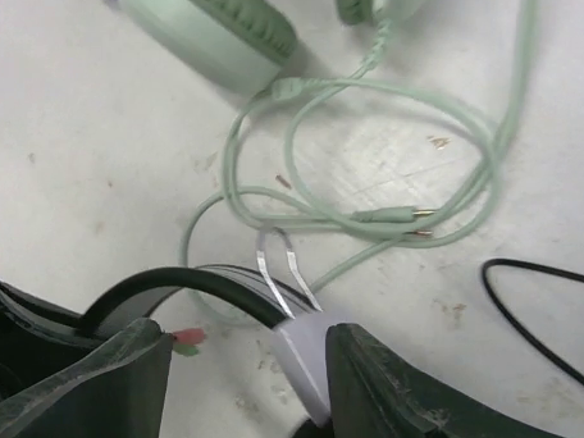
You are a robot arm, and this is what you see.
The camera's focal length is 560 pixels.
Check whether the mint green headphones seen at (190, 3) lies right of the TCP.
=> no
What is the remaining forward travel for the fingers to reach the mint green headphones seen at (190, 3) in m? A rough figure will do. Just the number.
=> 0.18
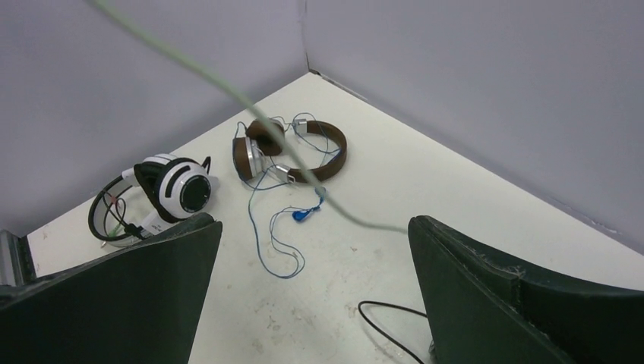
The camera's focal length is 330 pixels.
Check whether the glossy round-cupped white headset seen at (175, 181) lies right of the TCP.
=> no
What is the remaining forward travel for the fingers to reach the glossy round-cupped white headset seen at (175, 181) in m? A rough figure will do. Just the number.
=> 0.26
